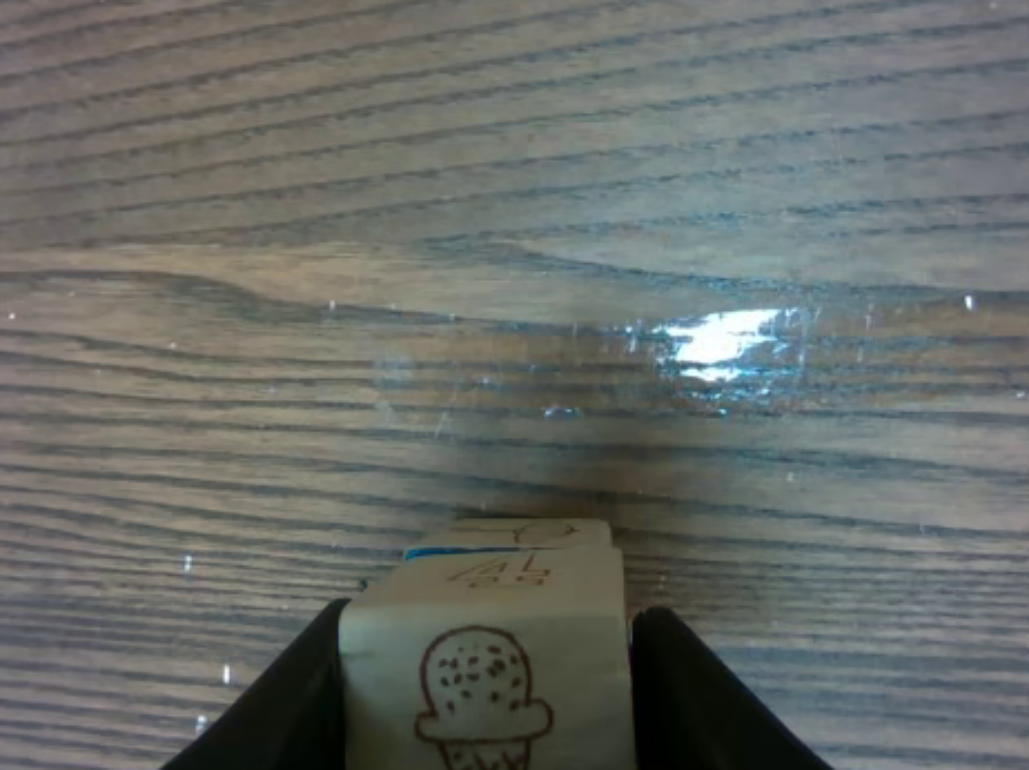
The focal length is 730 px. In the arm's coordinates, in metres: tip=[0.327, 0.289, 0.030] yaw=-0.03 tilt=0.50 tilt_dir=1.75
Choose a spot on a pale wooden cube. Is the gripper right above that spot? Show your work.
Pale wooden cube: pixel (486, 668)
Spot straight below the gripper: (519, 642)
Offset right in the picture ≈ -0.001 m
Offset up in the picture ≈ 0.003 m
Picture right, in the arm's axes = (cos(yaw), sin(yaw)) = (cos(-0.03), sin(-0.03)) = (1.000, -0.030)
Picture up, in the arm's axes = (-sin(yaw), cos(yaw)) = (0.030, 1.000)
Move = offset right * picture right + offset up * picture up = -0.001 * (1.000, -0.030) + 0.003 * (0.030, 1.000) = (-0.001, 0.003) m
Goal = tip + move = (0.327, 0.289) + (-0.001, 0.003) = (0.326, 0.292) m
Length of the move = sqrt((-0.001)^2 + 0.003^2) = 0.003 m
Lined up (within 0.02 m)? 0.003 < 0.02, so yes
